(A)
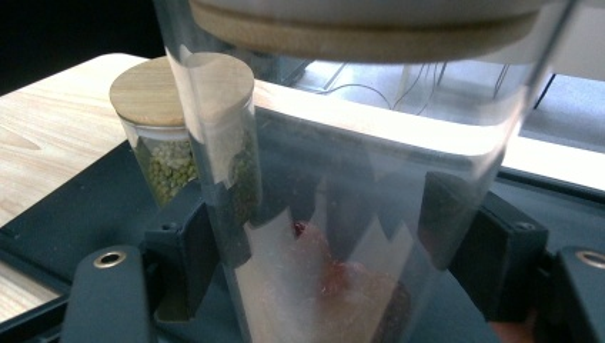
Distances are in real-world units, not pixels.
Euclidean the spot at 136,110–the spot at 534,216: 24.3 centimeters
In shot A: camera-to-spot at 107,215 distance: 20.1 centimeters
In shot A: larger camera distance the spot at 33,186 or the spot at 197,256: the spot at 33,186
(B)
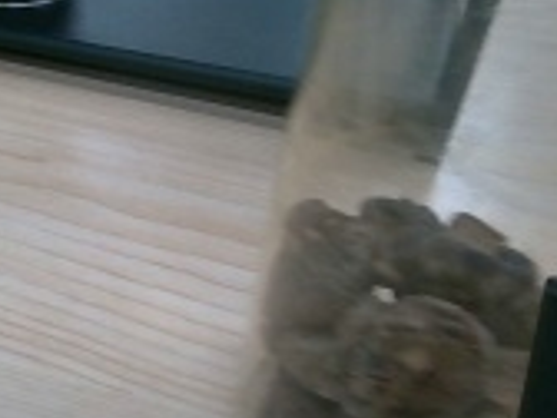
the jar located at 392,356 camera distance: 12.2 centimeters
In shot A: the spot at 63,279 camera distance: 16.9 centimeters
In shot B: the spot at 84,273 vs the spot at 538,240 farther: the spot at 84,273
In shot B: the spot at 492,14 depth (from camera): 9.5 centimeters
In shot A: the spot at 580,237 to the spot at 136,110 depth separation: 5.5 centimeters
